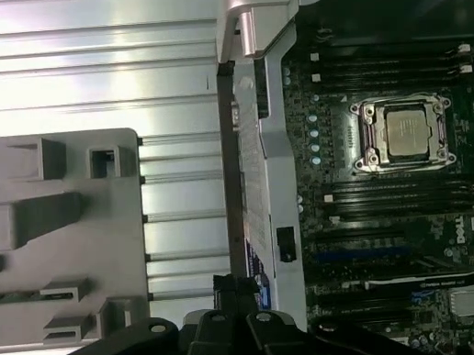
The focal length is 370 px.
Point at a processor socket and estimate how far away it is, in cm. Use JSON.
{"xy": [401, 129], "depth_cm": 35.3}
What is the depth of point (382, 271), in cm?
30.0
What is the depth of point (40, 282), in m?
0.360
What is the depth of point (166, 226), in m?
0.370
